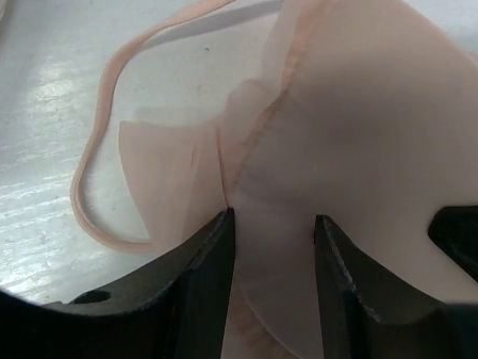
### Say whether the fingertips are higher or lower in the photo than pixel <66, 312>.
Higher.

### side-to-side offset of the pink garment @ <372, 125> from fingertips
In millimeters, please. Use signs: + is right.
35

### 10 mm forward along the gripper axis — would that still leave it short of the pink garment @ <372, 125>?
Yes.

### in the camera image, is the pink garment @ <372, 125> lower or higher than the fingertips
Higher.

